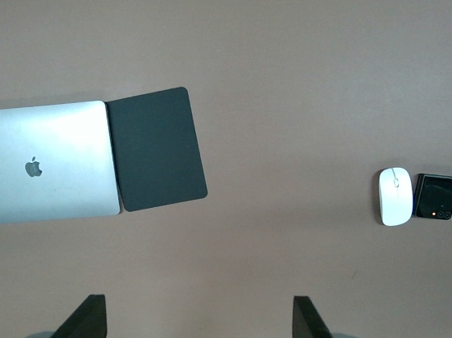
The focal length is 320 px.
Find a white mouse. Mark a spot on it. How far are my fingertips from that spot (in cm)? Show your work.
Where the fingertips would meet: at (199, 312), depth ≈ 16.4 cm
White mouse: at (395, 195), depth ≈ 58.6 cm
Ahead = object depth − fingertip depth = 58.6 − 16.4 = 42.2 cm
Right of the fingertips ≈ 33.8 cm
Down from the fingertips ≈ -5.7 cm
Distance = √(ahead² + right² + down²) = √(42.2² + 33.8² + (-5.7)²) = 54.4 cm
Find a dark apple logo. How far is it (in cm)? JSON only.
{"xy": [33, 170], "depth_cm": 58.6}
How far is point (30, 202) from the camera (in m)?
0.60
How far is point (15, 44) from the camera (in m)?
0.56
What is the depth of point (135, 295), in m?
0.64
